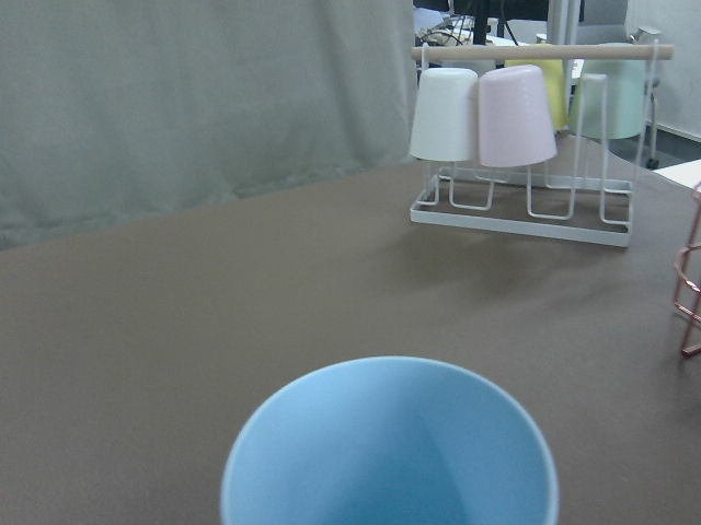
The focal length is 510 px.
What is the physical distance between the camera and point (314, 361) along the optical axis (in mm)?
394

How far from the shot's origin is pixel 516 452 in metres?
0.151

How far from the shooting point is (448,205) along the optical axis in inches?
22.92

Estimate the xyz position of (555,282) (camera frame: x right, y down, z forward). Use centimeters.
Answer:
(18.3, 1.5, 45.6)

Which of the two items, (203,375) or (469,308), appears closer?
(203,375)

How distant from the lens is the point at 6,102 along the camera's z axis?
71.5 centimetres

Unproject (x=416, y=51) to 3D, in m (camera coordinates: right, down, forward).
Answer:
(0.067, -0.218, 0.519)

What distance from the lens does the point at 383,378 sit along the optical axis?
171 millimetres

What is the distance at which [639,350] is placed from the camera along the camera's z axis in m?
0.382

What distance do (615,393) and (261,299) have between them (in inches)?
11.51

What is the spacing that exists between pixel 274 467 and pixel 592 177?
563 millimetres

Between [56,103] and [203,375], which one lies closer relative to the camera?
[203,375]

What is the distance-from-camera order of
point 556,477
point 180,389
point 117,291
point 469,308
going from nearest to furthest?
point 556,477
point 180,389
point 469,308
point 117,291

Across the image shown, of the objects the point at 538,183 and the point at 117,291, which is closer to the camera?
the point at 117,291

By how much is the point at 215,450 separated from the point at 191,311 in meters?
0.155

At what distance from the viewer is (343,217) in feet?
1.888

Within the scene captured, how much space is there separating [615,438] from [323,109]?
643mm

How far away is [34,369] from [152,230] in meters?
0.215

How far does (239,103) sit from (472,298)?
51.6cm

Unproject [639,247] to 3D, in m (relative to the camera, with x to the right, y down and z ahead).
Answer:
(0.279, -0.017, 0.492)

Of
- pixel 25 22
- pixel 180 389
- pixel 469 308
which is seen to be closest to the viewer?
pixel 180 389

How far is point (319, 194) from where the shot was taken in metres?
0.627

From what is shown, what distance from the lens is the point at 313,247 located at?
0.528 m
